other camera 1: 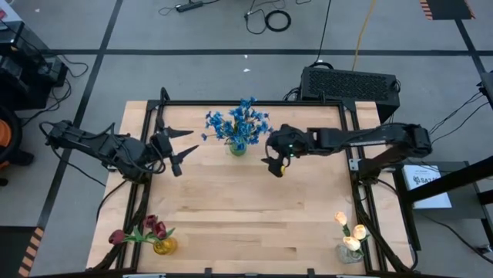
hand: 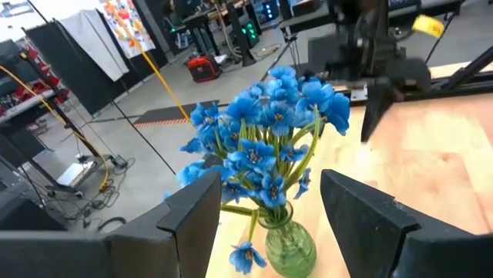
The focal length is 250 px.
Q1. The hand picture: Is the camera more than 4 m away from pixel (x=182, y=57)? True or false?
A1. true

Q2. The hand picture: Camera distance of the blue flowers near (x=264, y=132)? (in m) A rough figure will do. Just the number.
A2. 0.2

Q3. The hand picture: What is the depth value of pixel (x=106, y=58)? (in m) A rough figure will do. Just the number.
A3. 5.1

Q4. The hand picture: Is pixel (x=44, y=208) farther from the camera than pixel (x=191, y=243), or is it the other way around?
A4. pixel (x=44, y=208)

